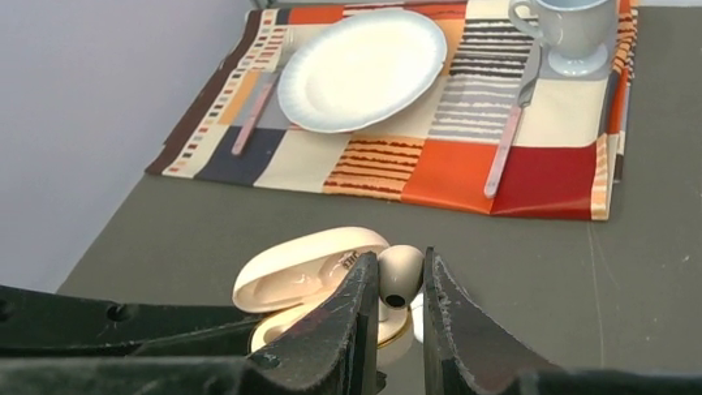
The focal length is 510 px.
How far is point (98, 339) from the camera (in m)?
0.161
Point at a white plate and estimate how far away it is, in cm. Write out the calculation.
Position in the image: (362, 69)
Edges: (286, 113), (437, 27)
Span in the image = √((437 − 286)² + (113 − 27)²) = 174 px
Real span ≈ 20.6 cm
Depth = focal length × real span ÷ span in the image = 510 × 20.6 ÷ 174 = 60.4 cm
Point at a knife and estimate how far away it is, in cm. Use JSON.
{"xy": [534, 63], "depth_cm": 58.4}
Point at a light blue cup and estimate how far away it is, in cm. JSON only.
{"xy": [577, 22], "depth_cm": 49.8}
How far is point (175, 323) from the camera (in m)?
0.172
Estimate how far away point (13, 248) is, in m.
0.565
